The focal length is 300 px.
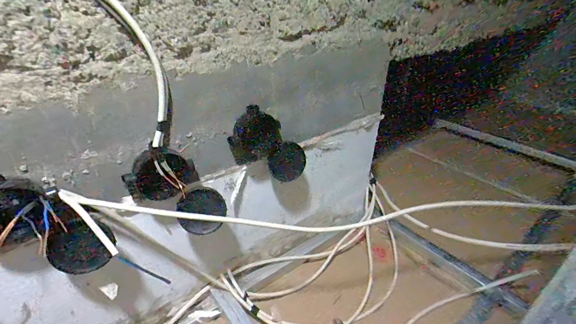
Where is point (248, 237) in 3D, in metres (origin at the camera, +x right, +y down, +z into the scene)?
(-0.094, 0.180, 0.722)

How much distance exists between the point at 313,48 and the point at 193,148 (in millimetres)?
305

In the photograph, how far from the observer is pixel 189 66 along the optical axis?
46.4 cm

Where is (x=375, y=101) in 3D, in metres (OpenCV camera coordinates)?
(0.235, -0.162, 0.812)

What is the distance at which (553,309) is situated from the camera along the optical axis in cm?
17.5

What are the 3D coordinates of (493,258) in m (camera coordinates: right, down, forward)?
(0.512, 0.240, 0.752)

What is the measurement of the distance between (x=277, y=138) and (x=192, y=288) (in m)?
0.38

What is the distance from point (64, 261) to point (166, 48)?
0.34 m

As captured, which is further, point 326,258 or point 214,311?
point 326,258

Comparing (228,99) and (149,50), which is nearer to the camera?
(149,50)

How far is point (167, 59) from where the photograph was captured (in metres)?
0.44

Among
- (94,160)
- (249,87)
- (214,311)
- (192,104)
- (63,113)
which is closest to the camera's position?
(63,113)

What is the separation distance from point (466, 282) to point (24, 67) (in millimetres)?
980

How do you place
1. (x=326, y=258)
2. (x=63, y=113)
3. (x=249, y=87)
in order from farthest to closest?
(x=326, y=258) → (x=249, y=87) → (x=63, y=113)

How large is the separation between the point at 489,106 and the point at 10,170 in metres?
0.64

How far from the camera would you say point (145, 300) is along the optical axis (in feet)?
1.97

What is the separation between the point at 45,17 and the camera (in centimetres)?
35.5

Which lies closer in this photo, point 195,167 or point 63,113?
point 63,113

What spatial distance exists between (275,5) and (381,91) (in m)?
0.38

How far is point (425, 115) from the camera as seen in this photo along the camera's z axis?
0.68 meters

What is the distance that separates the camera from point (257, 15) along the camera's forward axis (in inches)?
20.27

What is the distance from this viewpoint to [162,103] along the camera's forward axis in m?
0.45

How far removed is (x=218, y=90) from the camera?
0.51 m
